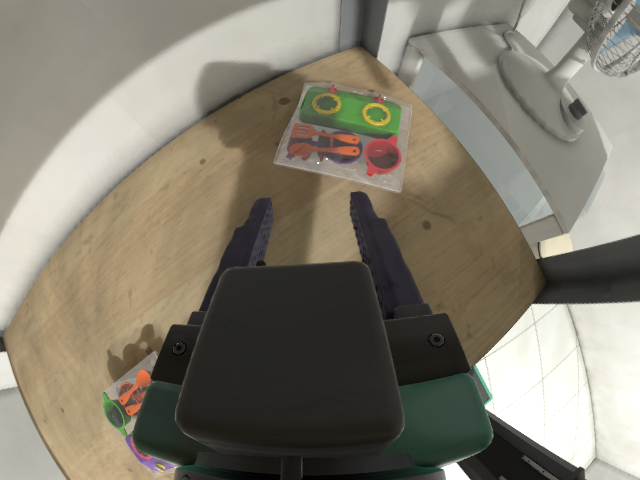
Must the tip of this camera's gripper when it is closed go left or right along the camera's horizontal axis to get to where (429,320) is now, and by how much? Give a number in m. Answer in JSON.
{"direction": "right", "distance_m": 0.035}

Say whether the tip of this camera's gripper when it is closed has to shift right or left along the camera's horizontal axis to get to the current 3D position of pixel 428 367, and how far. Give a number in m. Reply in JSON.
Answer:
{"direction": "right", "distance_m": 0.031}

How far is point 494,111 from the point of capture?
27.7cm

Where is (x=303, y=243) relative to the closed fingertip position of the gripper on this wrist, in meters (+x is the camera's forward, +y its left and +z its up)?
(0.061, 0.009, -0.026)

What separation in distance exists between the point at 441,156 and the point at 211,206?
0.24m

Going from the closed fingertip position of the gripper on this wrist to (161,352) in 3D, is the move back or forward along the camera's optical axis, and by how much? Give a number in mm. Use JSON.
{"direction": "back", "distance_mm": 111}

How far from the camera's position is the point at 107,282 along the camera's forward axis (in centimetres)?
22.3

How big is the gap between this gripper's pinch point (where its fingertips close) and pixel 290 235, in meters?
0.07

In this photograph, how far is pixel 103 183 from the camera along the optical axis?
23.3 cm

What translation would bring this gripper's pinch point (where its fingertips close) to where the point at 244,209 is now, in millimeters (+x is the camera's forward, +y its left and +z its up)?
(68, 66, 7)

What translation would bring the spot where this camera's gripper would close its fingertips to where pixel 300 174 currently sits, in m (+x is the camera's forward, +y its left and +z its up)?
(0.074, 0.013, 0.041)

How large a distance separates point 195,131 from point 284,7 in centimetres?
17.2

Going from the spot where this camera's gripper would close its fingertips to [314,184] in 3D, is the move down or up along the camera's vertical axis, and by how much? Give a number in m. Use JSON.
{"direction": "up", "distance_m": 0.030}

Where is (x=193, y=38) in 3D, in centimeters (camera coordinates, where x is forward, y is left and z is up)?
(16.4, 11.8, 18.7)

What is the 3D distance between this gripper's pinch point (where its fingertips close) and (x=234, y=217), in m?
0.10

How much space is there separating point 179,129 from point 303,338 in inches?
12.36

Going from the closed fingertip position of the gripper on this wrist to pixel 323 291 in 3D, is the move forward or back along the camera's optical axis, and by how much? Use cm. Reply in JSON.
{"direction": "back", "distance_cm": 12.3}

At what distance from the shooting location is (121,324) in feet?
0.70

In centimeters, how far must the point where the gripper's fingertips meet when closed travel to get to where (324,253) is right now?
6.9

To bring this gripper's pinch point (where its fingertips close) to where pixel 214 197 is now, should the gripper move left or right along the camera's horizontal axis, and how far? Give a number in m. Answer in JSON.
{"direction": "left", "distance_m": 0.100}
